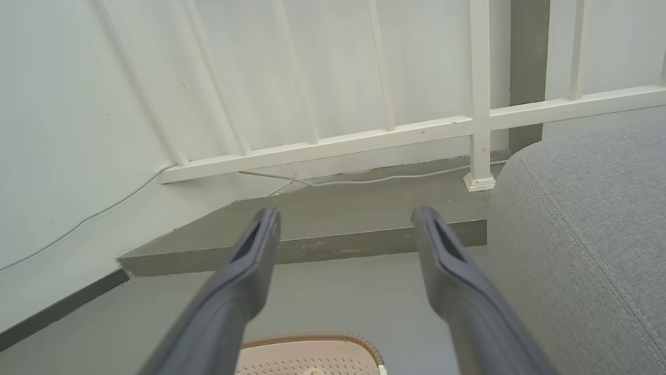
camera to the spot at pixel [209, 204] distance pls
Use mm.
1001 millimetres
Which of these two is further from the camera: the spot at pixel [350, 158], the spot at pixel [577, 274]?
the spot at pixel [350, 158]
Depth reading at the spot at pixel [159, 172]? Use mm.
887 millimetres
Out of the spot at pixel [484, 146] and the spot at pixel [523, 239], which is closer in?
the spot at pixel [523, 239]
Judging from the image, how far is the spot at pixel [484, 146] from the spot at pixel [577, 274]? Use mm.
515 millimetres
